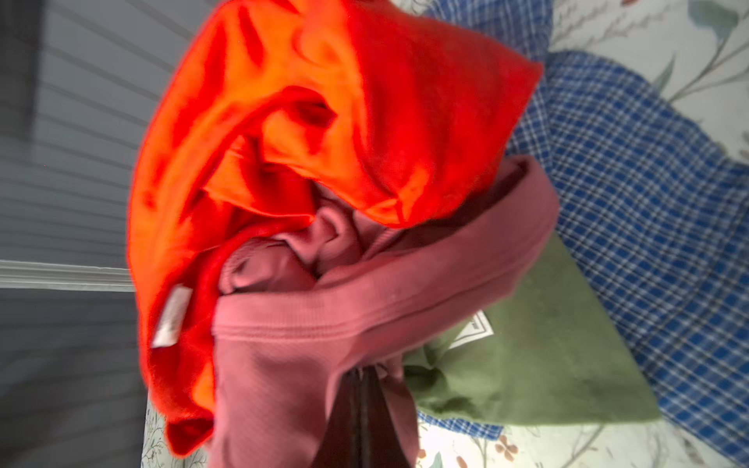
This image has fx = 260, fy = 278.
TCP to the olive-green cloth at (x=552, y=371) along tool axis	1.9 cm
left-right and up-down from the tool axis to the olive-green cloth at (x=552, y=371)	9.1 cm to the right and 2.5 cm down
